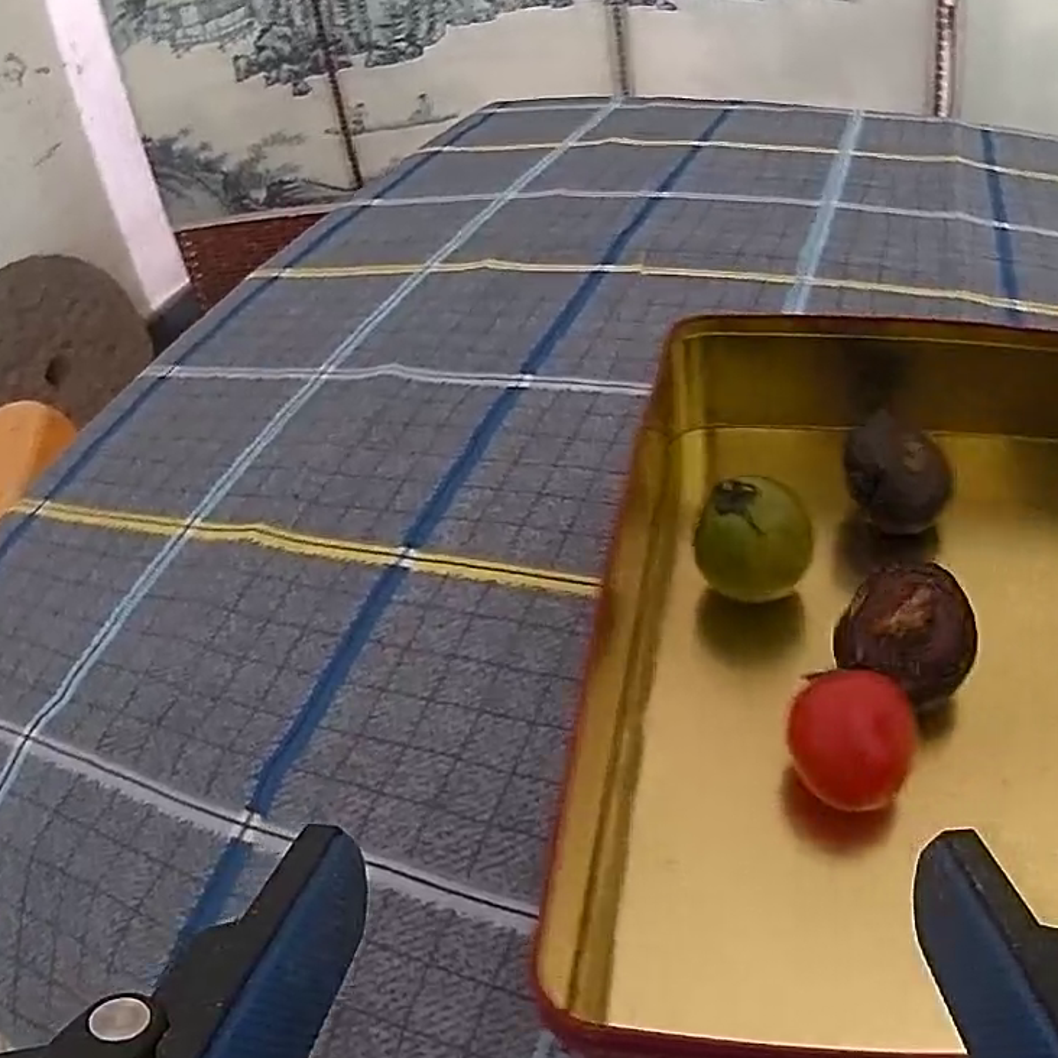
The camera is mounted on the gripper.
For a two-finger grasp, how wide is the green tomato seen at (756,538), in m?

0.033 m

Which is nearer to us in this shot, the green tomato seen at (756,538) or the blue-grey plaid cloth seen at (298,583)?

the green tomato

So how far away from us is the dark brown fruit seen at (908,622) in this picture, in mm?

224 mm

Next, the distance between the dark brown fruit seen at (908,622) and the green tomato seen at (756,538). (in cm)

4.7 cm

